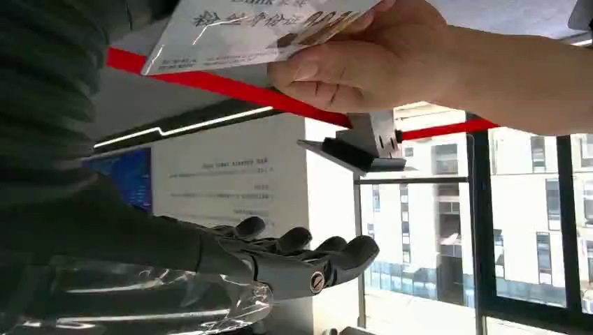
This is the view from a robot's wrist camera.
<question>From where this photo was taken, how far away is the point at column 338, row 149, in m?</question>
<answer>roughly 1.039 meters</answer>
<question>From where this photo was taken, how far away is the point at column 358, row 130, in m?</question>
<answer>roughly 1.032 meters</answer>
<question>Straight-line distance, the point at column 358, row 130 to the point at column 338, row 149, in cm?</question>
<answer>roughly 9.2 centimeters</answer>
